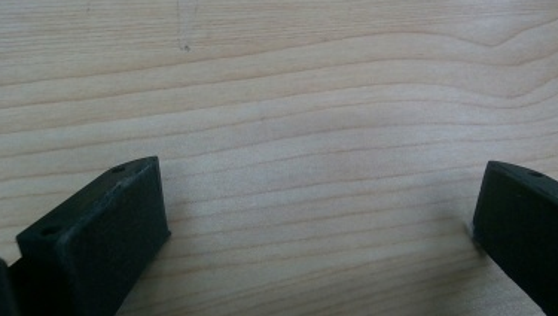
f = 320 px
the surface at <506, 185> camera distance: 7cm
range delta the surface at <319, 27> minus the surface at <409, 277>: 4cm
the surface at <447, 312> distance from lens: 9cm
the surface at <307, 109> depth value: 12cm
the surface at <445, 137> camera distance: 11cm
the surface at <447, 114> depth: 11cm
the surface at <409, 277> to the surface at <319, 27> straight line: 10cm
